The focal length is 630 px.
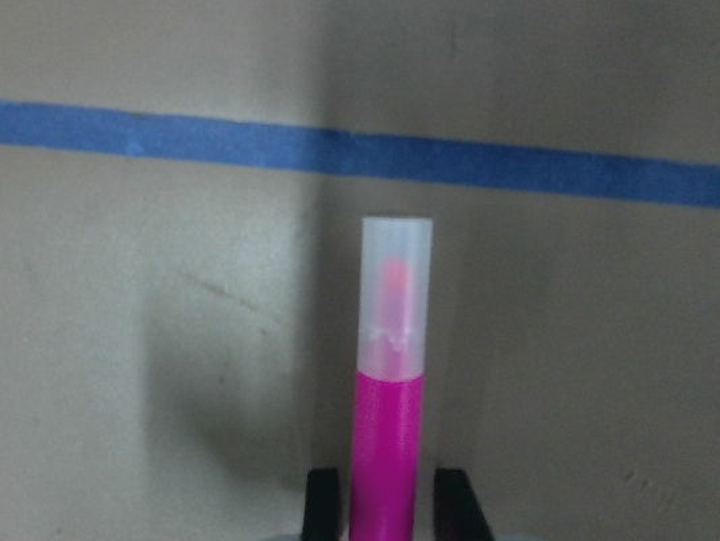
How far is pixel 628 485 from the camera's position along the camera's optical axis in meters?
0.159

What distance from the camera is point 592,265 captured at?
150 millimetres

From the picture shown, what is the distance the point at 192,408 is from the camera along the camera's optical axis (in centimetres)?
15.0

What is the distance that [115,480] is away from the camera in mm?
152

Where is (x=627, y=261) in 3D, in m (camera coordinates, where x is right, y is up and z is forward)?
(0.063, 0.002, 0.151)

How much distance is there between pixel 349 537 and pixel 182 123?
10.5 cm

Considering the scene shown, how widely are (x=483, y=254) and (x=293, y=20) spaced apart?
0.068 m

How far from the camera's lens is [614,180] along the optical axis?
0.148 m

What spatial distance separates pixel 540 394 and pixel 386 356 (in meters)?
0.042

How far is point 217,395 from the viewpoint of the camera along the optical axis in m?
0.150

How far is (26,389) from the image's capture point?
0.483ft

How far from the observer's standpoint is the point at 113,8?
0.449ft

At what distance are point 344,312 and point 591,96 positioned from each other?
0.075 meters

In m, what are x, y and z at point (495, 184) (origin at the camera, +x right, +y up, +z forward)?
(0.031, 0.020, 0.146)

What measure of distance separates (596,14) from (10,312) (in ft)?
0.495

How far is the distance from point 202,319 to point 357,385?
0.131ft

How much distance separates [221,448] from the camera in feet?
0.498

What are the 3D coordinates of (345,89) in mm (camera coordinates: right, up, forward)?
(-3, 41, 142)
